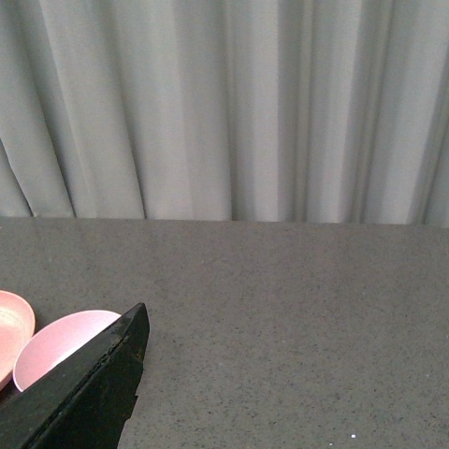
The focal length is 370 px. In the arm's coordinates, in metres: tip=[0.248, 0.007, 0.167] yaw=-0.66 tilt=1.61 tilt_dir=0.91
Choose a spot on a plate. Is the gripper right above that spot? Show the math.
Plate: at (70, 332)
Spot straight below the gripper: below the picture
Gap right in the picture ≈ -0.246 m
Gap up in the picture ≈ 0.256 m
Picture right, in the arm's axes = (cos(yaw), sin(yaw)) = (cos(-0.66), sin(-0.66)) = (0.790, -0.613)
Picture up, in the arm's axes = (-sin(yaw), cos(yaw)) = (0.613, 0.790)
Move = gap right × picture right + gap up × picture up = -0.246 × (0.790, -0.613) + 0.256 × (0.613, 0.790) = (-0.037, 0.353) m
New position = tip + move = (0.248, 0.007) + (-0.037, 0.353) = (0.211, 0.360) m
Length of the move = √((-0.037)² + 0.353²) = 0.355 m
Lined up (within 0.02 m)? 0.355 ≥ 0.02, so no
